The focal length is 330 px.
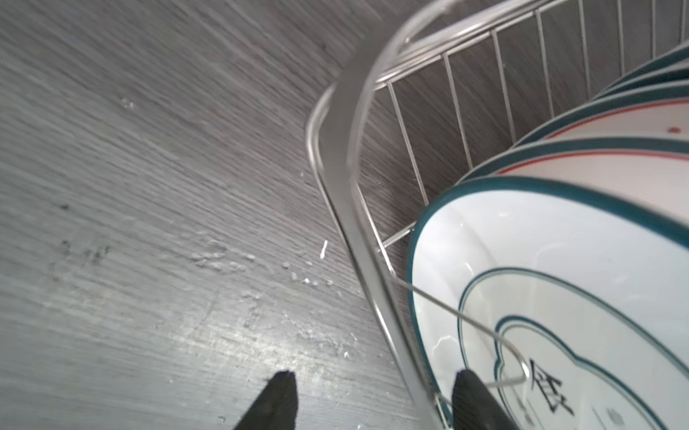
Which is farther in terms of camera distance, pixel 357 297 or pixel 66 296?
pixel 357 297

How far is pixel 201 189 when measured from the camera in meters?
0.147

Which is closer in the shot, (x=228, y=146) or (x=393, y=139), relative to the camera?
(x=228, y=146)

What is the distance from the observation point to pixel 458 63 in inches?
6.83

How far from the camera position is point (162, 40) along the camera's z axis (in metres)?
0.127

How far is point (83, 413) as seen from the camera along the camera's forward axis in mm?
156

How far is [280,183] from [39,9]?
0.096 meters

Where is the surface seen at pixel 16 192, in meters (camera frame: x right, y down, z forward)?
(-0.116, -0.008, 0.126)

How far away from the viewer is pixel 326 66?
150 mm

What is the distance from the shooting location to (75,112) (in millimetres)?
125

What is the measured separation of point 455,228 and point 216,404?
0.493ft

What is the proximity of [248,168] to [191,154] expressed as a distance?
23 millimetres

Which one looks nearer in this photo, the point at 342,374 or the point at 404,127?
the point at 404,127

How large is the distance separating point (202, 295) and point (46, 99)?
0.297 feet

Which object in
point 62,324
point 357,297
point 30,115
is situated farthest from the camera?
point 357,297

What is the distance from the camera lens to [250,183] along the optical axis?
0.153 metres

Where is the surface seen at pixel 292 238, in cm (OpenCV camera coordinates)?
(-2.5, 1.1, 16.8)

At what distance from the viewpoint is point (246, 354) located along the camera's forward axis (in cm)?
17.6

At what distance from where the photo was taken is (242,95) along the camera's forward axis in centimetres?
14.2

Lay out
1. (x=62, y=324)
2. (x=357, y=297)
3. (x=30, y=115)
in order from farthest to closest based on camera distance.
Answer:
(x=357, y=297), (x=62, y=324), (x=30, y=115)

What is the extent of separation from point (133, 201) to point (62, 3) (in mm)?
66

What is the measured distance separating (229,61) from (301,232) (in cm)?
7.9

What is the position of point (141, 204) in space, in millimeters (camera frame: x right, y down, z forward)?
(-82, -5, 140)
